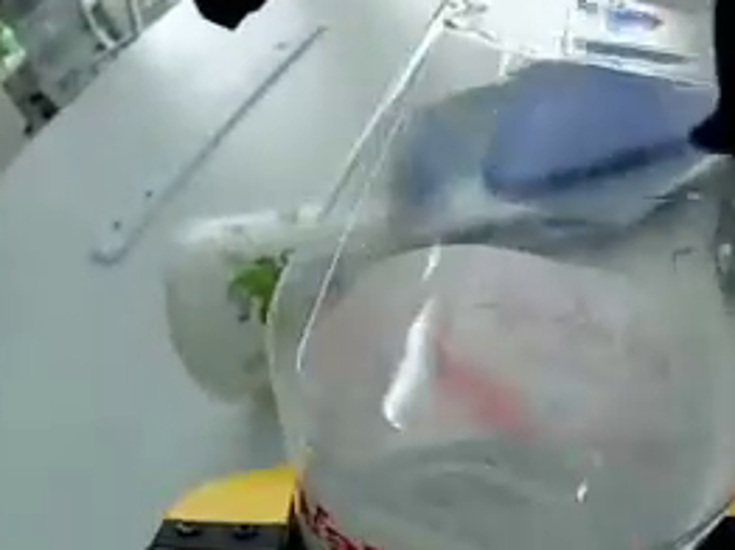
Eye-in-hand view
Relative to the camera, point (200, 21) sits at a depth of 0.804 meters.
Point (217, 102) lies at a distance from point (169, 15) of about 0.614 meters.
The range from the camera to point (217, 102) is 0.508 meters.
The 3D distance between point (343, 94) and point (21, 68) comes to 3.109 meters.
